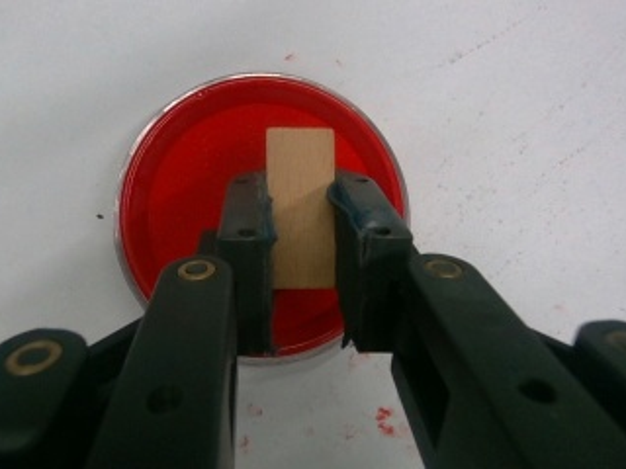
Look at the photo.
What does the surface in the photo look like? White with small red marks and dark specks
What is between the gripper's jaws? A light wooden block
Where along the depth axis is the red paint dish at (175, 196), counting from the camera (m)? Approx. 0.109 m.
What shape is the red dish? The red dish is round.
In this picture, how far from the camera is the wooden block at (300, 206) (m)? Approx. 0.099 m.
